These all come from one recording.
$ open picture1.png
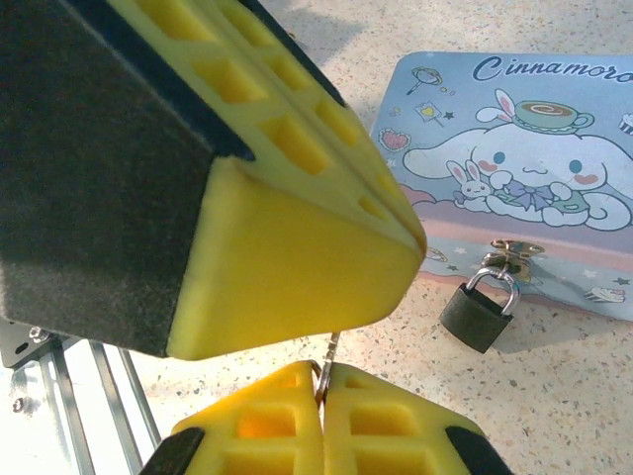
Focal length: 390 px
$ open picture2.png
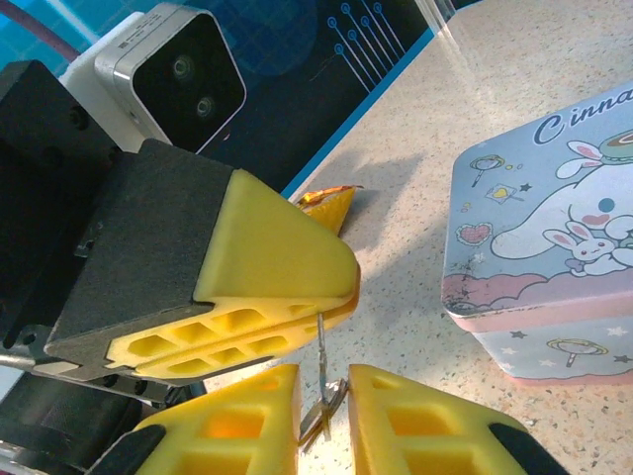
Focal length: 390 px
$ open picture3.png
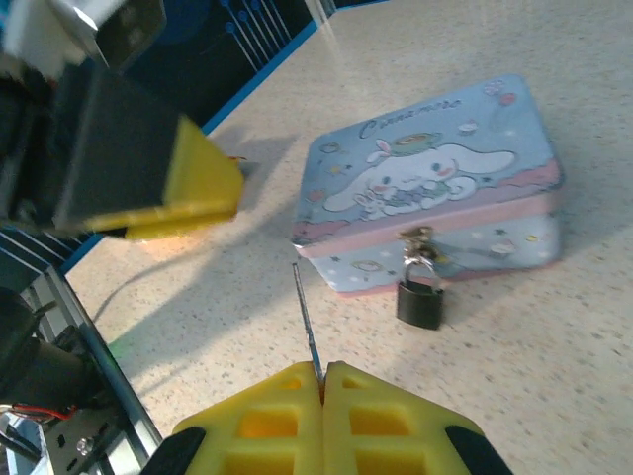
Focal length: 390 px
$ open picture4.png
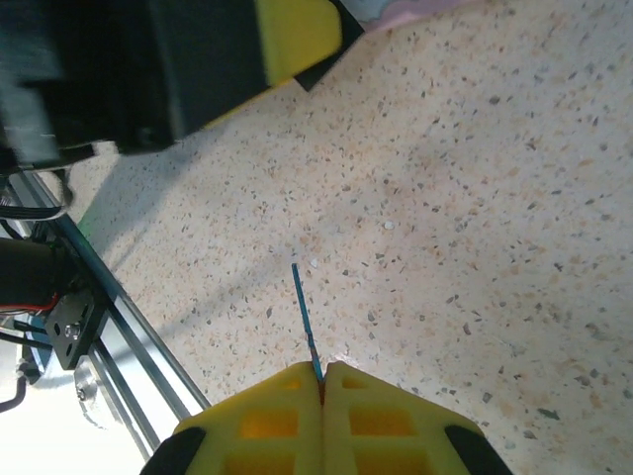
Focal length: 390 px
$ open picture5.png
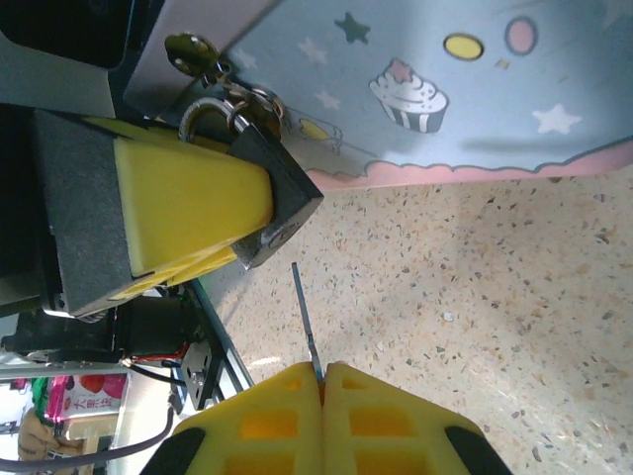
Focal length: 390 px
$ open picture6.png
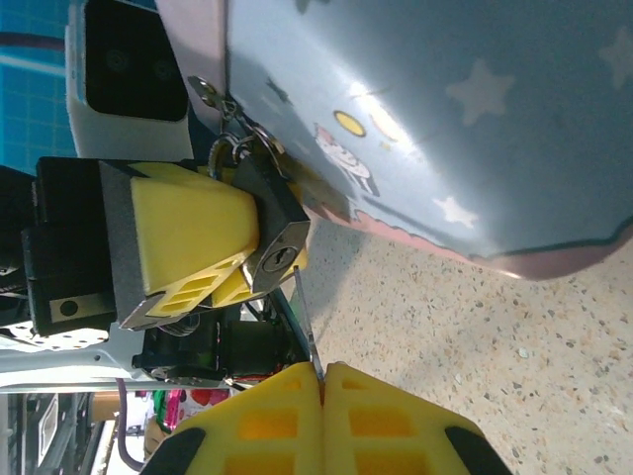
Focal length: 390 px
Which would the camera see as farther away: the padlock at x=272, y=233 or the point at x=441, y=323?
the point at x=441, y=323
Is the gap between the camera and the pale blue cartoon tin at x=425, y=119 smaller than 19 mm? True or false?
false
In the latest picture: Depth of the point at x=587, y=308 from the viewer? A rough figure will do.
~130 mm
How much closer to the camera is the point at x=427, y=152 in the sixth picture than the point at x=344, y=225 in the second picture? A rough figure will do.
396 mm
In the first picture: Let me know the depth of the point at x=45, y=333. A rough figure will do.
~289 mm
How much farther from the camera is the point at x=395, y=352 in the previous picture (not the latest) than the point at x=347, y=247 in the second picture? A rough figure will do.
71 mm
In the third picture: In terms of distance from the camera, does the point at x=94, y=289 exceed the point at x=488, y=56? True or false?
true
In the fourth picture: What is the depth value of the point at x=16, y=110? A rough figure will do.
~99 mm
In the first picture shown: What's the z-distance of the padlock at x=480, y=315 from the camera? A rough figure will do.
~209 mm
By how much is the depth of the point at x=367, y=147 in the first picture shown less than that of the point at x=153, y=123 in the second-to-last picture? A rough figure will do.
59 mm
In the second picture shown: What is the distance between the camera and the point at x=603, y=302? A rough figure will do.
~139 mm
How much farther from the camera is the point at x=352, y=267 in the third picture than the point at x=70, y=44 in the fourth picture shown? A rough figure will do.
180 mm
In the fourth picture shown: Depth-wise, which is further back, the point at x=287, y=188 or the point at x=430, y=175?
the point at x=287, y=188
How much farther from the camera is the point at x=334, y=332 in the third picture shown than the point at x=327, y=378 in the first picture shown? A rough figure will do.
222 mm
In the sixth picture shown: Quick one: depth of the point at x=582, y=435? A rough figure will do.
~128 mm
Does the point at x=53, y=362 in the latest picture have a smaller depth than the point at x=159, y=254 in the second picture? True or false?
false
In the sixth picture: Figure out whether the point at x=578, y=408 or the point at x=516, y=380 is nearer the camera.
the point at x=578, y=408
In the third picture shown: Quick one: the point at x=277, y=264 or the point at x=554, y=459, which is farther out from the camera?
the point at x=277, y=264
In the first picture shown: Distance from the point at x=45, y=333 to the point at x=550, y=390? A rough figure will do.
~341 mm
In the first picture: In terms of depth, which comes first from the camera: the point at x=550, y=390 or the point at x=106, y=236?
the point at x=106, y=236
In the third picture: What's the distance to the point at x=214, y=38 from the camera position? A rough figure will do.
~715 mm
